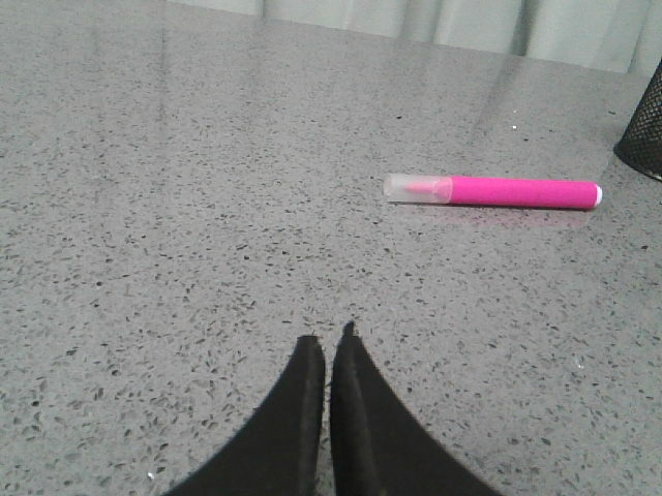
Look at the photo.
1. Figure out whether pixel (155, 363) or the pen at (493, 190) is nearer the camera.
pixel (155, 363)
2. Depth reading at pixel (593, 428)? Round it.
18 centimeters
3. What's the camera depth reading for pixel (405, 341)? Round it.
20 centimeters
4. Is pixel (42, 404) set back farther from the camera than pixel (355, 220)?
no
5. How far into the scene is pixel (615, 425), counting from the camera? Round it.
18 centimeters
